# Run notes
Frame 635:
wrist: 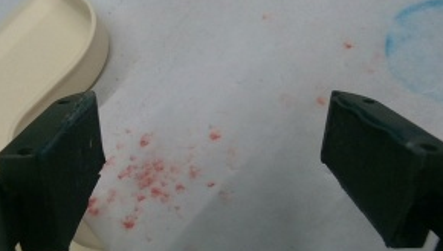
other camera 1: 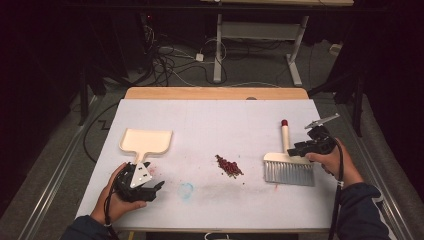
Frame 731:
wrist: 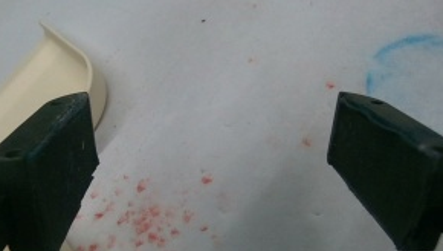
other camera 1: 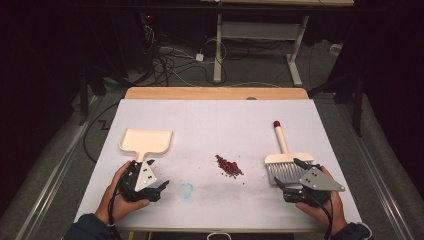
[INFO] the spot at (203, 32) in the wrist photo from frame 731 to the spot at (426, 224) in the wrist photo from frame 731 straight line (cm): 14.5
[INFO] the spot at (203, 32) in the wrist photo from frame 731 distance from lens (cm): 18.9
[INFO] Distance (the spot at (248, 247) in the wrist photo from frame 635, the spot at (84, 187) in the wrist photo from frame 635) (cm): 6.2
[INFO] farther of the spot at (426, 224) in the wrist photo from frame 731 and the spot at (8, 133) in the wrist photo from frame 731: spot at (8, 133) in the wrist photo from frame 731
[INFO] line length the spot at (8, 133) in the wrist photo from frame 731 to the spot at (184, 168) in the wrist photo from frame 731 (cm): 12.5
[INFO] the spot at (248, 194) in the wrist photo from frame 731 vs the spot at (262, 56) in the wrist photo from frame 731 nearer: spot at (248, 194) in the wrist photo from frame 731
